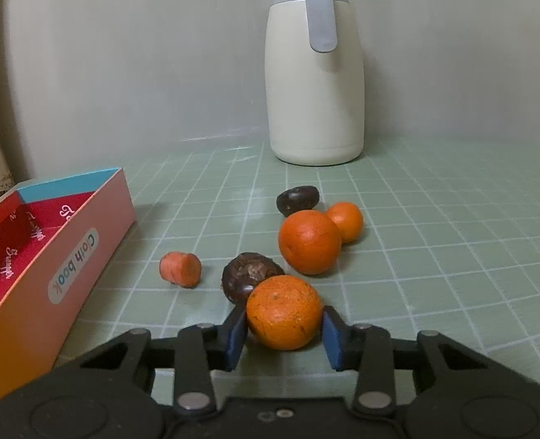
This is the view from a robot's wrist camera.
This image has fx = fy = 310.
Okay, the cream thermos jug @ [314, 68] versus the dark brown fruit @ [250, 276]: which one's closer to the camera?
A. the dark brown fruit B. the cream thermos jug
A. the dark brown fruit
So which is further, pixel [466, 300] or pixel [378, 98]?
A. pixel [378, 98] B. pixel [466, 300]
A. pixel [378, 98]
What distance separates pixel [216, 179] from the camera?
A. 36.9 centimetres B. 7.9 centimetres C. 22.1 centimetres D. 13.2 centimetres
A. 36.9 centimetres
Could you estimate how far pixel [141, 16] is from the camera?
A. 11.0 centimetres B. 79.7 centimetres C. 21.2 centimetres D. 41.1 centimetres
D. 41.1 centimetres
When you look at this photo, can you tell me which of the two, pixel [492, 112] or pixel [215, 189], is positioned farther away from the camera that took it?
A. pixel [492, 112] B. pixel [215, 189]
A. pixel [492, 112]
How far is the dark brown fruit @ [250, 276] away from the cream thermos jug @ [314, 68]?
A. 17.3 centimetres B. 25.0 centimetres C. 8.3 centimetres D. 12.0 centimetres
B. 25.0 centimetres
